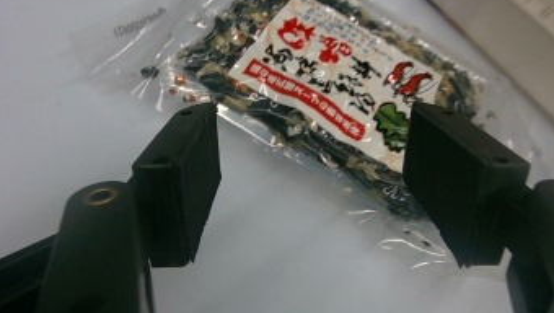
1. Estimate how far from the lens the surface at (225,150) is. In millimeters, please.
Approximately 194 mm
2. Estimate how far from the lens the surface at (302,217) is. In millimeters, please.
Approximately 187 mm
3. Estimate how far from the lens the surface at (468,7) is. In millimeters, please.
Approximately 280 mm
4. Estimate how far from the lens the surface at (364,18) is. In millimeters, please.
Approximately 254 mm
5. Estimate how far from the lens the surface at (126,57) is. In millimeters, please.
Approximately 204 mm
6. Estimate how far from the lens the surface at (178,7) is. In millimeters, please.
Approximately 222 mm
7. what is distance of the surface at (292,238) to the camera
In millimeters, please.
Approximately 180 mm
